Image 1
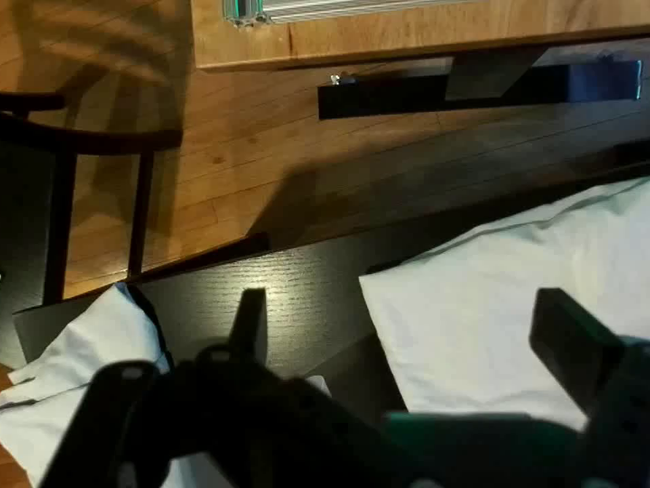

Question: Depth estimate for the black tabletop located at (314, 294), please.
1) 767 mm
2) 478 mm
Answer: 2)

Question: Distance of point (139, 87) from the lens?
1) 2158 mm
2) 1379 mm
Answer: 2)

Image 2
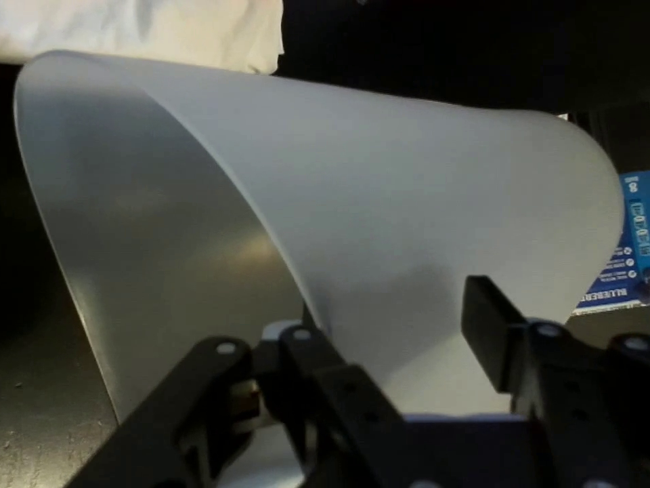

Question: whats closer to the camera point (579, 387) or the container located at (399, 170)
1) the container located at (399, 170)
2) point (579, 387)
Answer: 2)

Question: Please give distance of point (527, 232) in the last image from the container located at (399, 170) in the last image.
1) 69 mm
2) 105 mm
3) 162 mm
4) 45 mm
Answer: 1)

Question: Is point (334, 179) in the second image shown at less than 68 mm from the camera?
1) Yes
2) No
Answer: 2)

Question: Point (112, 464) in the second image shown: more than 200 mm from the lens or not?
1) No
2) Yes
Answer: 1)

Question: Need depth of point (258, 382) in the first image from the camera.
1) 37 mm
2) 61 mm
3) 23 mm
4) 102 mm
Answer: 4)

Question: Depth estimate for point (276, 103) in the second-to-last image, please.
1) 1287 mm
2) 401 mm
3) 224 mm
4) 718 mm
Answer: 1)

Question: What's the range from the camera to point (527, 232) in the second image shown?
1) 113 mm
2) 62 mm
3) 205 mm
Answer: 3)

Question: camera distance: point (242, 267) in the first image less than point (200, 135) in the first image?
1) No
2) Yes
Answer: 2)

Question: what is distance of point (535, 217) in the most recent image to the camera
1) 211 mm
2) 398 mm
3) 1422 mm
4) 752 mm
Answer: 1)

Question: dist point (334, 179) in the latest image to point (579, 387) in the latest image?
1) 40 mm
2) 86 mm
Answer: 2)

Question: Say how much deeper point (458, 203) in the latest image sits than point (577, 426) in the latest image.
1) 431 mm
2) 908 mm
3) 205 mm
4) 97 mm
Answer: 4)

